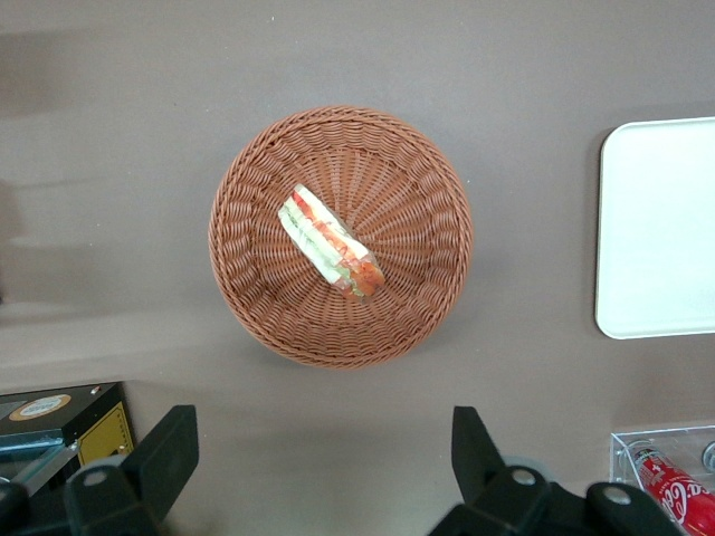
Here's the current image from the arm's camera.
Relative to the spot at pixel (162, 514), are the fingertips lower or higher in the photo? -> higher
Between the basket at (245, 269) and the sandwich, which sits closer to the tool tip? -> the sandwich
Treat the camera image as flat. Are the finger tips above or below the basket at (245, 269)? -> below
